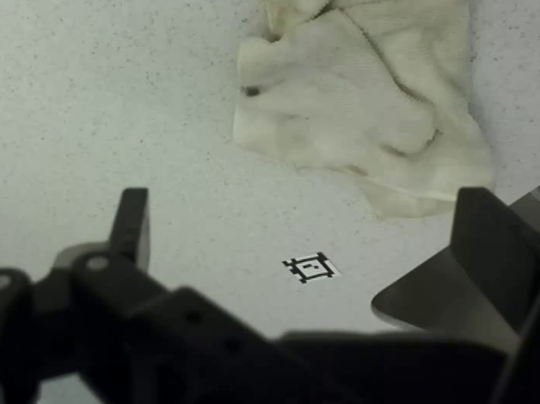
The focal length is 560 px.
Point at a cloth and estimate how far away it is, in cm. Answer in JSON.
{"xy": [348, 95], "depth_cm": 37.7}
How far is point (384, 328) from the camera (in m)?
0.580
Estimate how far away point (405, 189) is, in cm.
41.4
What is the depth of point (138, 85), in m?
0.400
